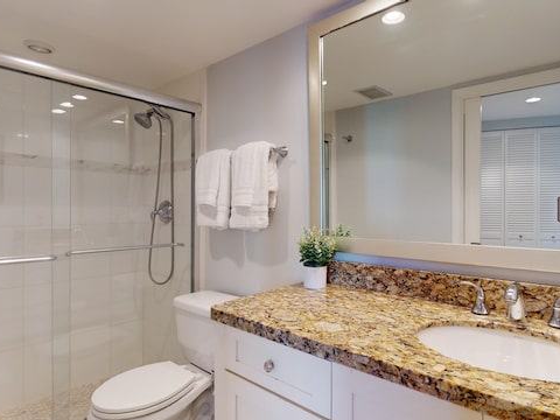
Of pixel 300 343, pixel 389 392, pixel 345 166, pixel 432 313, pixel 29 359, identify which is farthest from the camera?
pixel 29 359

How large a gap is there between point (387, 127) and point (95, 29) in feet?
4.82

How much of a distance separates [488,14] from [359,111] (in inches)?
21.5

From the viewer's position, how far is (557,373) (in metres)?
0.84

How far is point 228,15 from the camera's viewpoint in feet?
5.12

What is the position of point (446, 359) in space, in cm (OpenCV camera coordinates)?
(37, 33, 75)

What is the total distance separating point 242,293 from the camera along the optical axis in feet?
6.31

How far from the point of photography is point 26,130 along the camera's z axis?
2.03 meters

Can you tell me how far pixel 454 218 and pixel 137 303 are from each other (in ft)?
6.82

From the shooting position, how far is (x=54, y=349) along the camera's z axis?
2.08 meters

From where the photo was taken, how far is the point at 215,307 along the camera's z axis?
1156mm

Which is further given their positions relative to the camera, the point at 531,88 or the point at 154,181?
the point at 154,181

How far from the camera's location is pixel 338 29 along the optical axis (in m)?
1.48

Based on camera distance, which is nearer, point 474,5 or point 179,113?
point 474,5

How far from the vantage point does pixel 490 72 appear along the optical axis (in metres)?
1.12

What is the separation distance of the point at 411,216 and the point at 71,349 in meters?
2.08

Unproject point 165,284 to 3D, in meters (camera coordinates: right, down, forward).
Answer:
(-0.75, 0.49, 2.33)

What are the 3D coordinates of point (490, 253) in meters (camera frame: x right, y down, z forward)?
(0.69, 0.14, 1.09)

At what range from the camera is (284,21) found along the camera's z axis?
5.25 ft

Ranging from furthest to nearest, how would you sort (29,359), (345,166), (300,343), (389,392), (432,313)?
(29,359) → (345,166) → (432,313) → (300,343) → (389,392)

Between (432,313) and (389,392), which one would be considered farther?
(432,313)

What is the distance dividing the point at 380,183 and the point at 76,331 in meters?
1.99

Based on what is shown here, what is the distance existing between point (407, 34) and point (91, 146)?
186 cm
